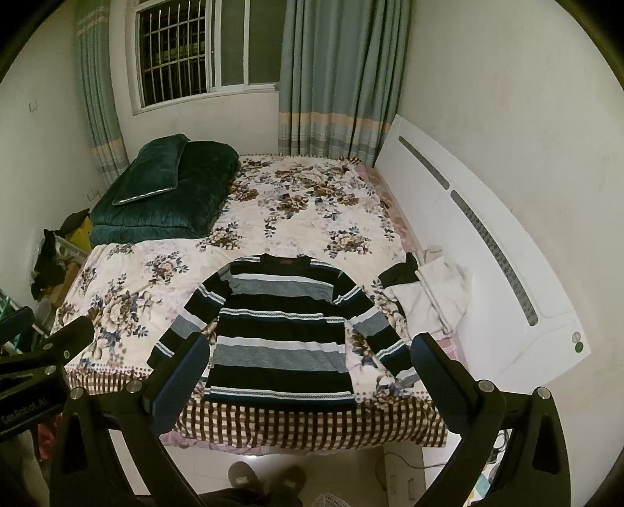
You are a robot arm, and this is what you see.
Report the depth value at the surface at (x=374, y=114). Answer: 143.1 centimeters
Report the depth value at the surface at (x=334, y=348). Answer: 72.5 centimeters
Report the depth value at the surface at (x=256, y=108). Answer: 147.1 centimeters
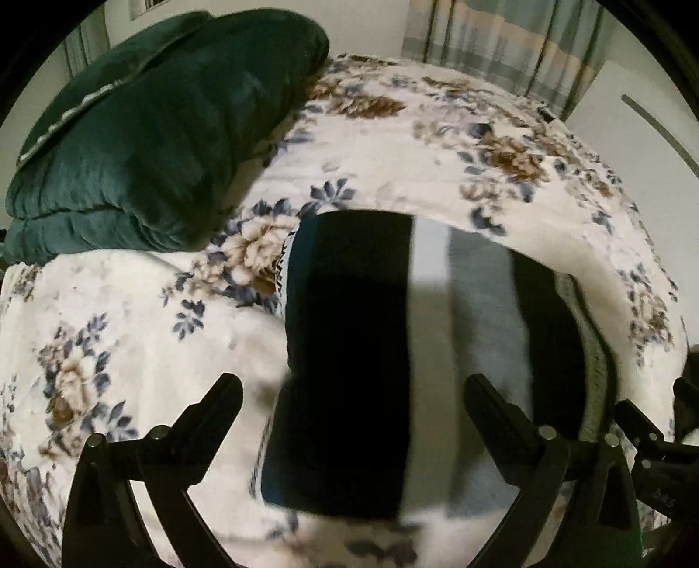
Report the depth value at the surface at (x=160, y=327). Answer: 19.5 centimeters
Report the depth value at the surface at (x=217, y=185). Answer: 22.0 centimeters
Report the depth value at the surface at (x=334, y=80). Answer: 42.2 centimeters
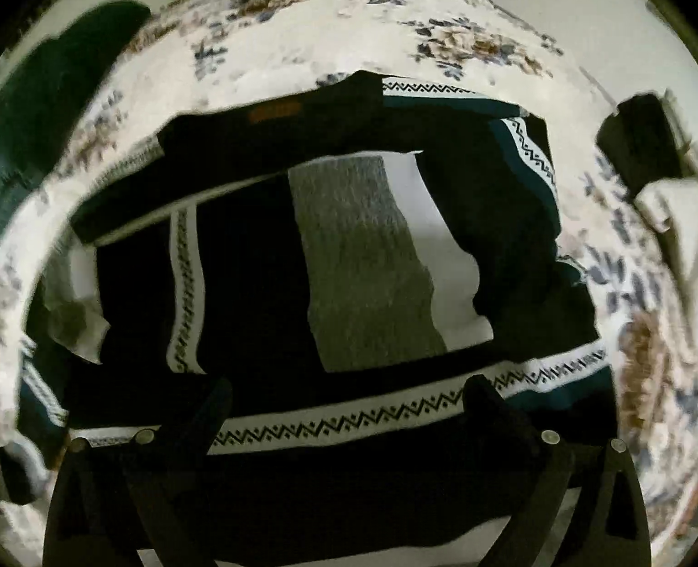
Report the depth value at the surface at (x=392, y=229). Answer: 19.2 centimeters
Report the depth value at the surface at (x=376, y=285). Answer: 18.2 centimeters
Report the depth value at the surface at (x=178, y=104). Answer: 28.0 centimeters
